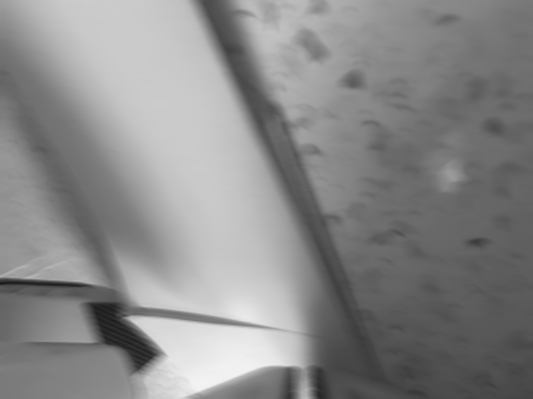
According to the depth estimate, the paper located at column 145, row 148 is 110 mm from the camera.
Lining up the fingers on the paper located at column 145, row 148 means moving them 35 mm left and 35 mm up.
